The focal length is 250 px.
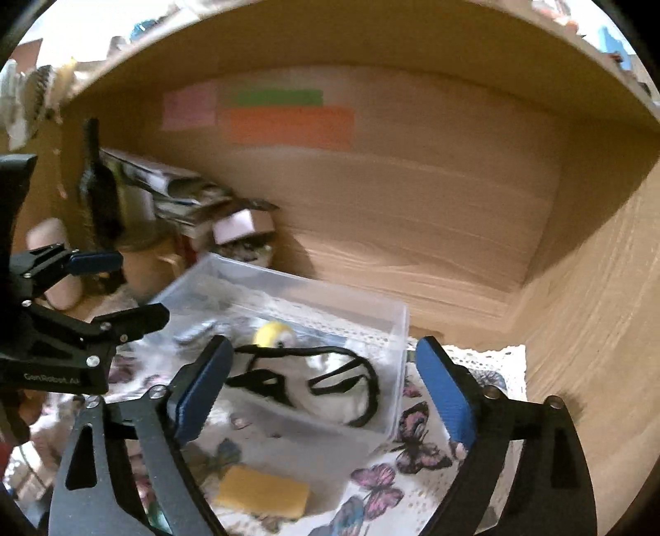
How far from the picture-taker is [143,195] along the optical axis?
0.996 ft

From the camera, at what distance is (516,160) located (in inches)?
9.65

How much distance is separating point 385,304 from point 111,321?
0.246 meters

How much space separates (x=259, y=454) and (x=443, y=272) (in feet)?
1.138

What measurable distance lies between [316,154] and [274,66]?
0.526 feet

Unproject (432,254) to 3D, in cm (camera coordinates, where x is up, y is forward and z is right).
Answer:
(2.9, 35.8, 16.4)

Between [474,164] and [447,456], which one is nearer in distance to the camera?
[447,456]

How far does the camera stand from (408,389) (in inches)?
9.75

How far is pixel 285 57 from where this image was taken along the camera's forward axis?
0.263 meters

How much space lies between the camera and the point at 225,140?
363 millimetres

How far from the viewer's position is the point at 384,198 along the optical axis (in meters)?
0.342

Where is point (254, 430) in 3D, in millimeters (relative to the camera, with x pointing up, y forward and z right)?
(-148, 201, -65)

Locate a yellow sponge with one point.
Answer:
[264,491]

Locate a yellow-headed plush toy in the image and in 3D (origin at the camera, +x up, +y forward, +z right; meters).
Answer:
(272, 333), at (-0.061, 0.251, -0.051)

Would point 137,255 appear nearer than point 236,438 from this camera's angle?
No

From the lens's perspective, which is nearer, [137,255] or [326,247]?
[137,255]

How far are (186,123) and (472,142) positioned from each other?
47.1 centimetres

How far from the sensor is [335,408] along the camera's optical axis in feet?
0.732

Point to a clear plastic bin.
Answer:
[396,330]

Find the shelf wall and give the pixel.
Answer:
(598,289)

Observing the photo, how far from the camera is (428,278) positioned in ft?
1.242
